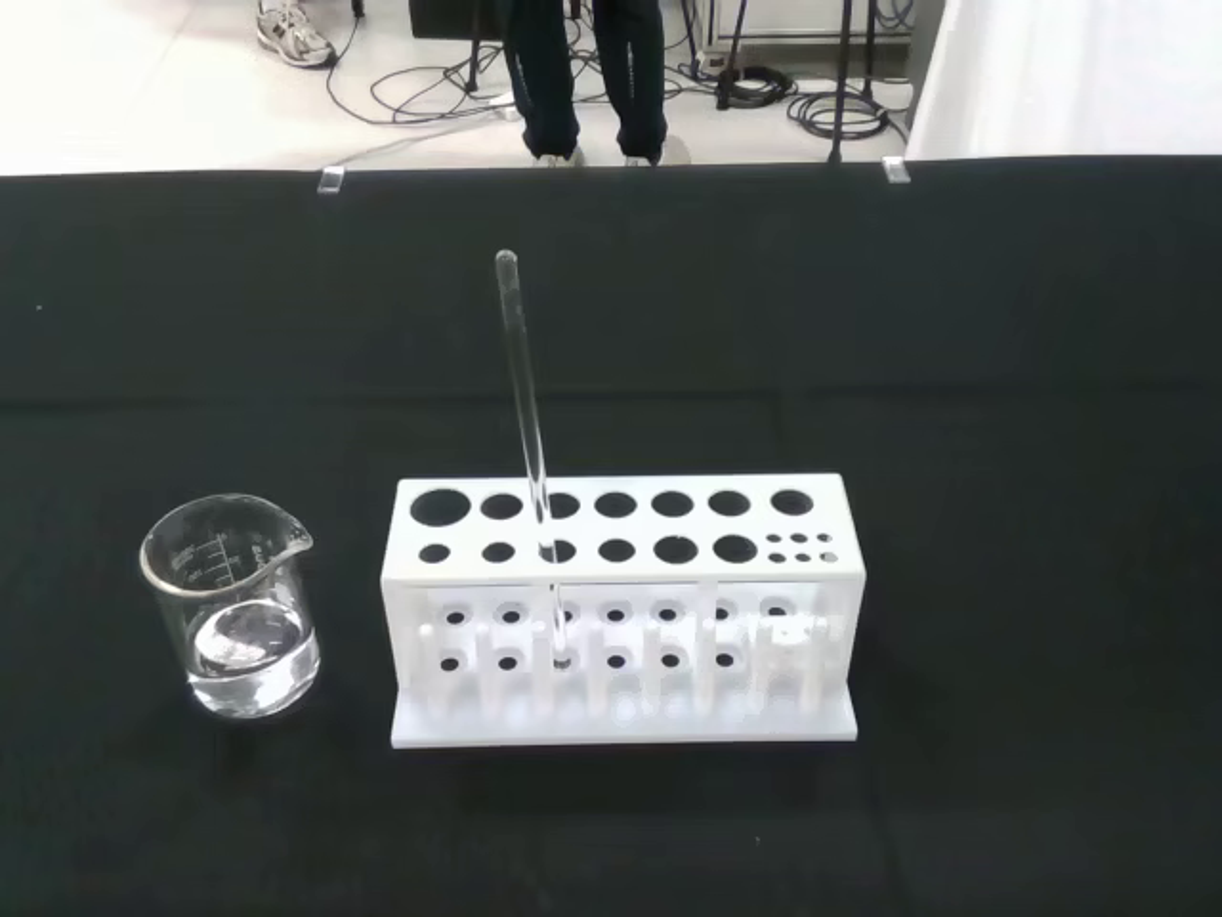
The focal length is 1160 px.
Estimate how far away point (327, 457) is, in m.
0.746
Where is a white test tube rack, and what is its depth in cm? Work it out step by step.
Location: (711, 591)
Endpoints: (388, 613), (860, 606)
Apparent span = sqrt((860 - 388)^2 + (613 - 606)^2) = 472 px
Physical span ≈ 22.6 cm
Distance = focal length * physical span / apparent span = 1160 * 22.6 / 472 = 55.5 cm
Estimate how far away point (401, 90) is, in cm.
299.5
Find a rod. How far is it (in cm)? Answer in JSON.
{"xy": [506, 262], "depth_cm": 45.5}
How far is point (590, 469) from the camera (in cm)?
73.8
